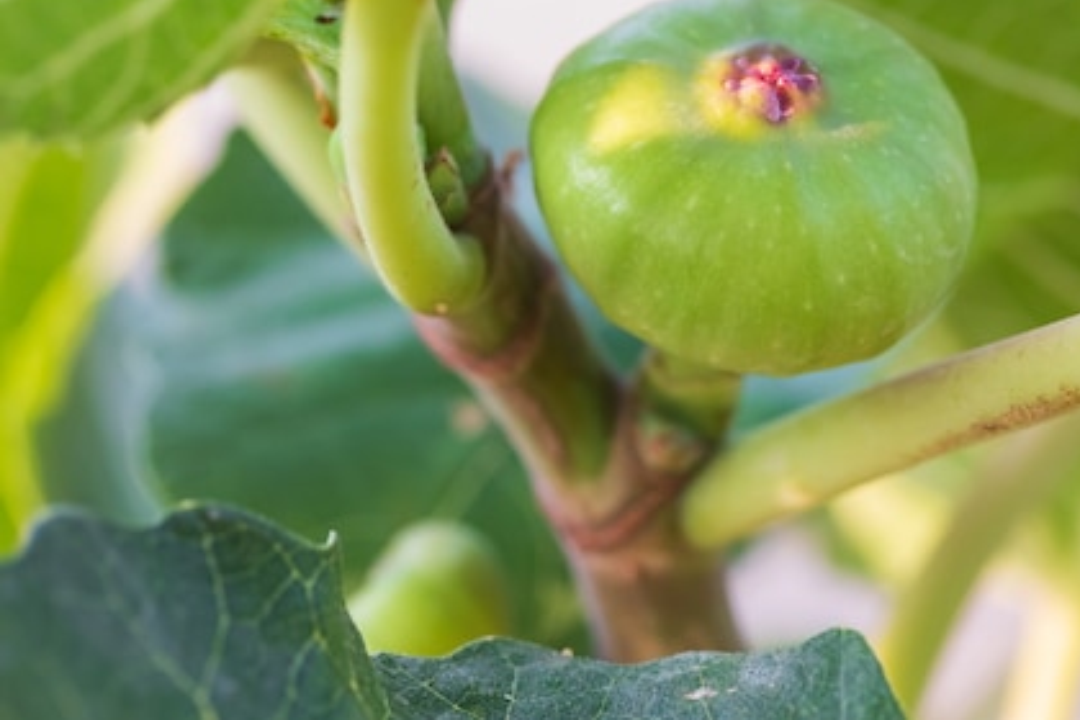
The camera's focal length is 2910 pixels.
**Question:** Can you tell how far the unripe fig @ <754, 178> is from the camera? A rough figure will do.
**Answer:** 256 mm

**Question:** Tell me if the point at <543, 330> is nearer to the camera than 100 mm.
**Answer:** no

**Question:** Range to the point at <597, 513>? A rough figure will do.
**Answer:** 303 mm

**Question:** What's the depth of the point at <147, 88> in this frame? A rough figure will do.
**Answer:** 240 mm

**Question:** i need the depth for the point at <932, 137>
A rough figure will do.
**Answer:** 264 mm

